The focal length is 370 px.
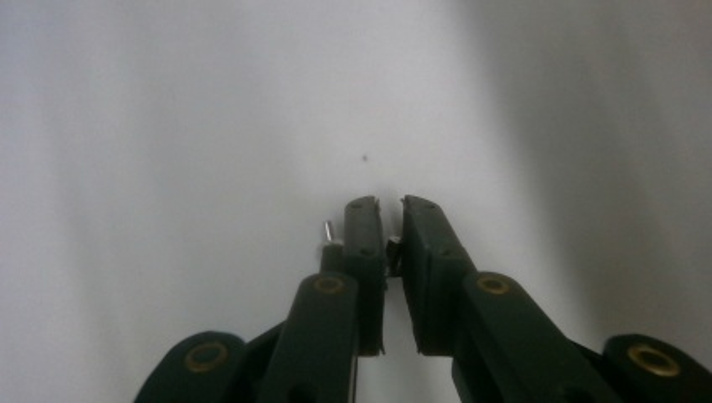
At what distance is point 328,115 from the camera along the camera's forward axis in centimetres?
12.2

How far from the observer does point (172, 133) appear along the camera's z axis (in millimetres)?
123

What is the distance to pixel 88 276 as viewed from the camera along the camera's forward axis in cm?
11.9

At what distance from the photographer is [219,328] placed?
4.57 inches

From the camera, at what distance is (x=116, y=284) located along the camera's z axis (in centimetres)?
11.8

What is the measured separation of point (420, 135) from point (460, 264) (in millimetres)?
60

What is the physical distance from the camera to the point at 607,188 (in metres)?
0.117

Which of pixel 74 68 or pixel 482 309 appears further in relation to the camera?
pixel 74 68

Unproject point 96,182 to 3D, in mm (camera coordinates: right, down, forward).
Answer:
(-87, -6, 122)

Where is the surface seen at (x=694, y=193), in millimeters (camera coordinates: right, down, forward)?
(109, -2, 117)

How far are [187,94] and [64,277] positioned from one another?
0.073 metres

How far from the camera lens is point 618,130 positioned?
119mm

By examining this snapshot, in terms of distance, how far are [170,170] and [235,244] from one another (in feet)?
0.111

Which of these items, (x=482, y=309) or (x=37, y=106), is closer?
(x=482, y=309)

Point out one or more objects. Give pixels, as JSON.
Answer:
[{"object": "tiny silver screw", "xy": [390, 247]}]

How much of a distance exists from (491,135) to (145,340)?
5.14 inches

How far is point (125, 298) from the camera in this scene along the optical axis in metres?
0.118
